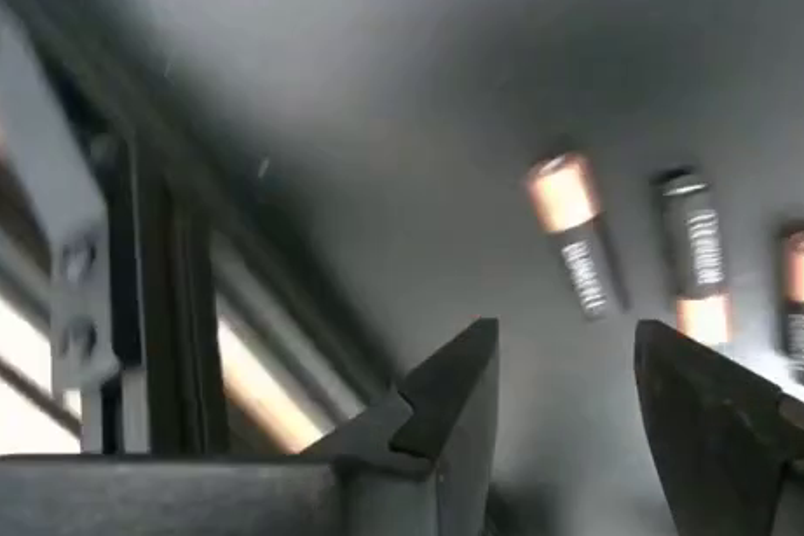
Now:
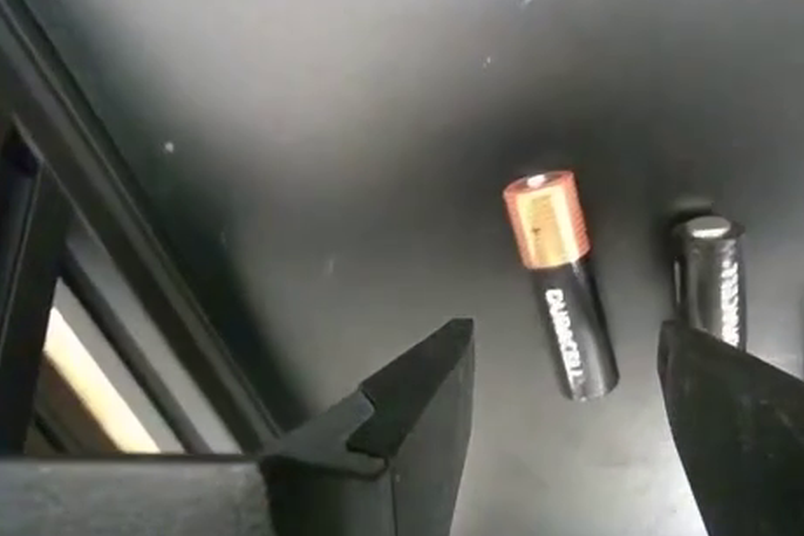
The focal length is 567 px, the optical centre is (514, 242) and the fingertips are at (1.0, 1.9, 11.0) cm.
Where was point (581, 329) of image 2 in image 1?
[598, 270]
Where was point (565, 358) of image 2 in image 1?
[587, 291]
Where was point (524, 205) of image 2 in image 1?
[544, 181]
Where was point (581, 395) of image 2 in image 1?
[603, 318]
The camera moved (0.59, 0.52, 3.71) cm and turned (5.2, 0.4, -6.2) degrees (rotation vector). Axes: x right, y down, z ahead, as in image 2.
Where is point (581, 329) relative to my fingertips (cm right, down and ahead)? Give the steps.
Same point in image 1: (598, 270)
Lens distortion: small
Corrected for the turn = (598, 270) rotated by (-5.2, -0.4, 6.2) degrees = (588, 331)
Parallax in x = 588 - 581 = 7 px, too small to triangulate
Depth ≈ 12.4 cm
Right of the camera = (x - centre x) · depth / focal length = (581 - 514) · 12.4 / 567 = 1.5 cm
Down from the camera = (y - centre y) · depth / focal length = (329 - 242) · 12.4 / 567 = 1.9 cm
Offset = (right, down, depth) - fingertips = (1.5, 1.9, 12.4) - (1.0, 1.9, 11.0) = (0.5, 0.0, 1.4) cm
Would closing now pinch that exact spot? maybe
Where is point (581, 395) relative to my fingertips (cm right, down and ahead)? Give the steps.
Same point in image 1: (603, 318)
Lens distortion: small, but the parallax is too slight for a reliable depth
Depth ≈ 13.1 cm
Right of the camera = (x - centre x) · depth / focal length = (581 - 514) · 13.1 / 567 = 1.5 cm
Down from the camera = (y - centre y) · depth / focal length = (395 - 242) · 13.1 / 567 = 3.5 cm
Offset = (right, down, depth) - fingertips = (1.5, 3.5, 13.1) - (1.0, 1.9, 11.0) = (0.5, 1.6, 2.1) cm
Would closing now pinch that exact spot? no
